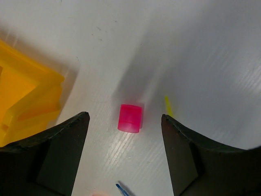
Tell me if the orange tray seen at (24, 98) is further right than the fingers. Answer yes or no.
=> no
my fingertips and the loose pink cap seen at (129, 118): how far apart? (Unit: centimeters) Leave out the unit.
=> 3.9
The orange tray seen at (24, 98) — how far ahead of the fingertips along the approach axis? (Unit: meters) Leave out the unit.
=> 0.017
